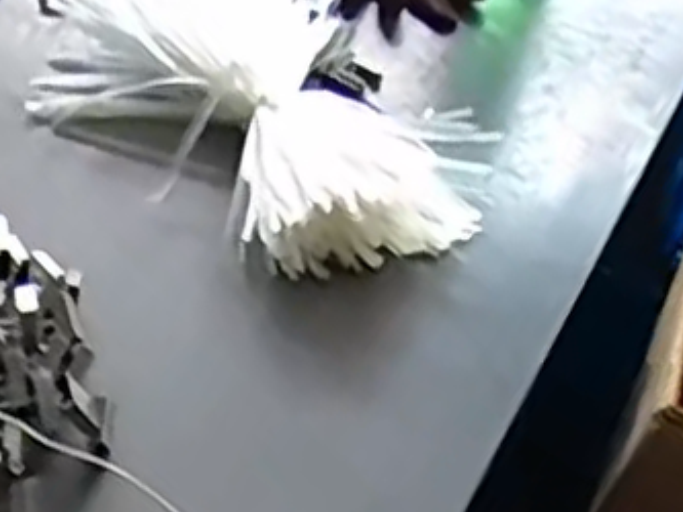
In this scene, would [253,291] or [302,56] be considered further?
[302,56]

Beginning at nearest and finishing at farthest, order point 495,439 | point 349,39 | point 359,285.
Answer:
1. point 495,439
2. point 359,285
3. point 349,39

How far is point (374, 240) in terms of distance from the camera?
3.071ft

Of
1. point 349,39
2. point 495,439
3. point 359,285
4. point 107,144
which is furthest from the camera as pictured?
point 349,39

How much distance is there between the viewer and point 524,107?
1106 millimetres

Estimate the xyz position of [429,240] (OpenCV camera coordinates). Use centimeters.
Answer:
(6.7, -1.2, 94.8)

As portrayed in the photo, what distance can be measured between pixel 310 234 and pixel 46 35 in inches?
15.64

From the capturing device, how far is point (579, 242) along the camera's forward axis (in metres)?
0.997

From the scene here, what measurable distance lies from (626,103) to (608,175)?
9.3cm

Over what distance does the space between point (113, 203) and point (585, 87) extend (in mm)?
448

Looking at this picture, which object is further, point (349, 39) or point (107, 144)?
point (349, 39)

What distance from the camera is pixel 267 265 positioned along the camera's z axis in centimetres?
90.6

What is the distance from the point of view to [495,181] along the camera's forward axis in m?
0.967

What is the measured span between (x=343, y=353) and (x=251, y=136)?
0.216 m

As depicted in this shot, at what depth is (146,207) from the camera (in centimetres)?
94.9

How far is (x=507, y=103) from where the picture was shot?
3.672 ft

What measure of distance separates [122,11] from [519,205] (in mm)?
381

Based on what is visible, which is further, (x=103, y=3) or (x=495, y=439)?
(x=103, y=3)

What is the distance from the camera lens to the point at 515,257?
3.144ft

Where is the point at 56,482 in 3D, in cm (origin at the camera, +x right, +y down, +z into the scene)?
(-17.2, 13.7, 73.4)

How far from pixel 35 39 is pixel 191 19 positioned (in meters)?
0.173

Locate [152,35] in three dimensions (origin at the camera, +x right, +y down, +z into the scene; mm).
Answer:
(-162, -190, 1052)

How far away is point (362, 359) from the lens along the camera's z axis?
2.849 ft
